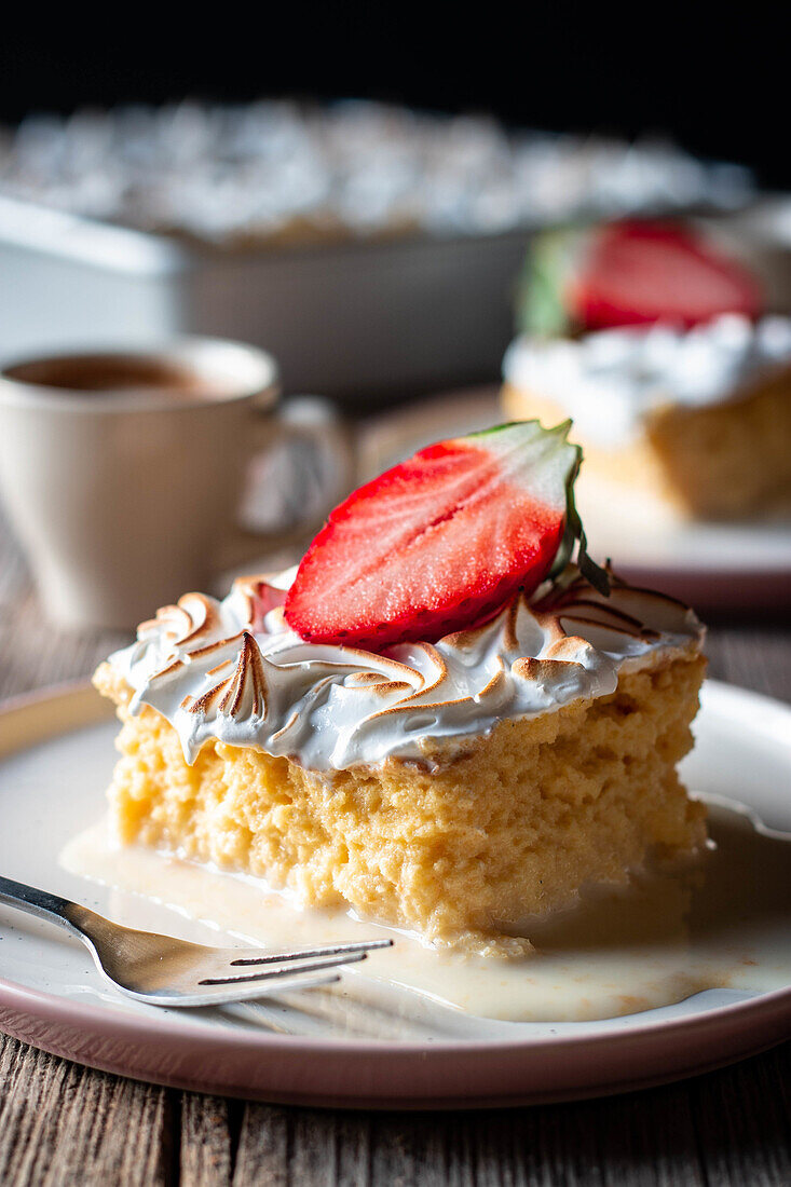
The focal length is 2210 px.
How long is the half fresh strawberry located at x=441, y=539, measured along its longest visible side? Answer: 1.8 inches.
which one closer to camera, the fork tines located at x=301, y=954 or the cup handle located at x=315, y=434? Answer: The fork tines.
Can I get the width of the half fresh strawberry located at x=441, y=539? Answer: 1.0 inches.
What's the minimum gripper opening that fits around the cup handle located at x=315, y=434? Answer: 0.8 inches.
